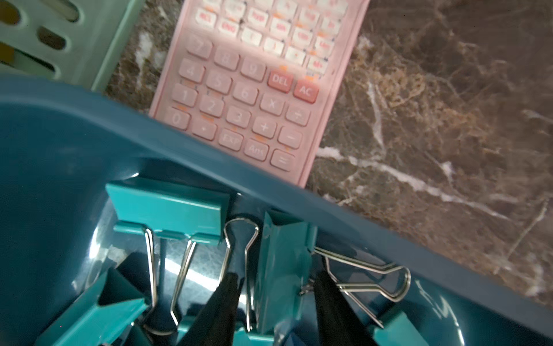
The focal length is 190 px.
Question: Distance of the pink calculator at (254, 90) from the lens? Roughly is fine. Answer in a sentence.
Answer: Along the camera's viewing axis, the pink calculator at (254, 90) is 89 mm out.

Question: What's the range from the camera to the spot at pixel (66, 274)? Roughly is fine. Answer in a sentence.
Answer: The distance between the lens and the spot at pixel (66, 274) is 98 mm.

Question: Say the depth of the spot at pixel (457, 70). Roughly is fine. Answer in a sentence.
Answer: In this image, the depth of the spot at pixel (457, 70) is roughly 108 mm.

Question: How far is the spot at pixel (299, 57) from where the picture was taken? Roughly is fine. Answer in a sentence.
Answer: Judging by eye, the spot at pixel (299, 57) is 89 mm from the camera.

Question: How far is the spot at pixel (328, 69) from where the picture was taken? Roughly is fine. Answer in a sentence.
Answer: The depth of the spot at pixel (328, 69) is 91 mm.

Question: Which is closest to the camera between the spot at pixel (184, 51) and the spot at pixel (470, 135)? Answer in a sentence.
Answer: Of the spot at pixel (184, 51) and the spot at pixel (470, 135), the lower depth value goes to the spot at pixel (184, 51).

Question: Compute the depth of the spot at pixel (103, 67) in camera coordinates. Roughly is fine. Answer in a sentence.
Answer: Relative to the camera, the spot at pixel (103, 67) sits at a depth of 97 mm.

